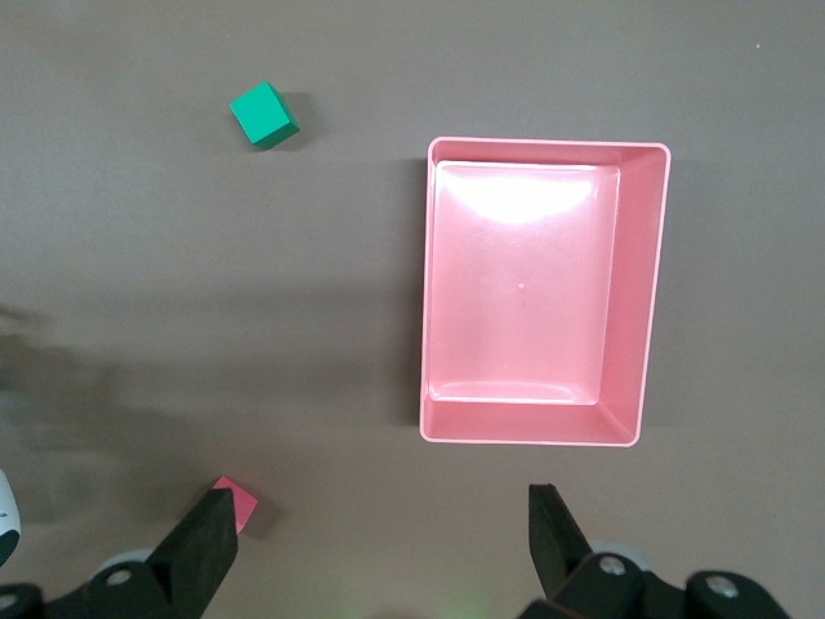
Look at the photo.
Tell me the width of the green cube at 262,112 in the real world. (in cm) Approximately 5.2 centimetres.
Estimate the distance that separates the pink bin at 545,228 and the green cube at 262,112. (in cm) Close to 34.8 centimetres.
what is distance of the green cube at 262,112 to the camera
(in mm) Looks like 538 millimetres.
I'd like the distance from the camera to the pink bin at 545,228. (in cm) 59.8 centimetres or so.
